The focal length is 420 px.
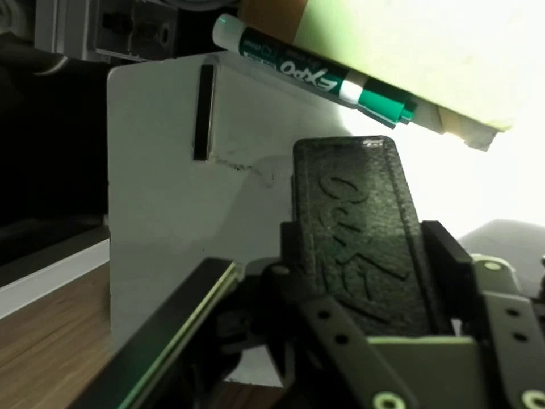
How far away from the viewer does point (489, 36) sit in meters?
0.16

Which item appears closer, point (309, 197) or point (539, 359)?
point (539, 359)

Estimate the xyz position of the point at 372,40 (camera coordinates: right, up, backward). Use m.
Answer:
(0.044, 0.073, -0.184)

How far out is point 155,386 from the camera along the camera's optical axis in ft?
0.26

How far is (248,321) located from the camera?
117 millimetres

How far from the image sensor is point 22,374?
55.0 centimetres

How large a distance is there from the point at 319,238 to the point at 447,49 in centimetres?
9.7

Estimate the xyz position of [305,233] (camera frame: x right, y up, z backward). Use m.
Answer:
(0.012, -0.011, -0.156)

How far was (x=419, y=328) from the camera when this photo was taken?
0.428 feet

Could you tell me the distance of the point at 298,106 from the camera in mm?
233

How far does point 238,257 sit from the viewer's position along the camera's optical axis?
25.0cm

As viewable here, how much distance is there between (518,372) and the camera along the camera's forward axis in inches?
2.89

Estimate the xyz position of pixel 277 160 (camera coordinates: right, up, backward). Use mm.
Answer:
(3, 25, -241)

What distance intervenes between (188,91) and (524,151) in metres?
0.19

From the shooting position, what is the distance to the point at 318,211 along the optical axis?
16.4 cm

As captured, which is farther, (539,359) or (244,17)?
(244,17)

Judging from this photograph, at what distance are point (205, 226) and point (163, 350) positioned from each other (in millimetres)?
170

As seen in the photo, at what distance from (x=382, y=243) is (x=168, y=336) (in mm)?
88

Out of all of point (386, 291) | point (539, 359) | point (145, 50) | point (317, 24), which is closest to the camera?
point (539, 359)

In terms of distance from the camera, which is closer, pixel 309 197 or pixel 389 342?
pixel 389 342

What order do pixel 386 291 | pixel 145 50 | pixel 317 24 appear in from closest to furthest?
pixel 386 291, pixel 317 24, pixel 145 50

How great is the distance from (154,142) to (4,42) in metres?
0.11
